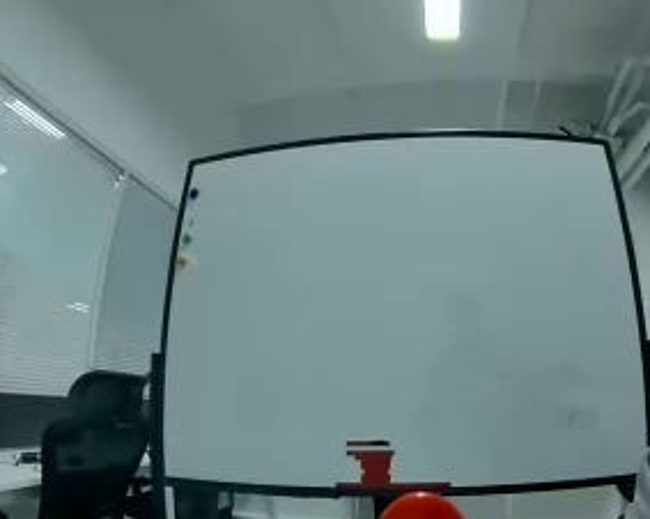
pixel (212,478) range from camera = 732 millimeters
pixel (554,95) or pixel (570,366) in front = pixel (570,366)
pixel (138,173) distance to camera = 2466 millimeters
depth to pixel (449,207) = 821 millimeters
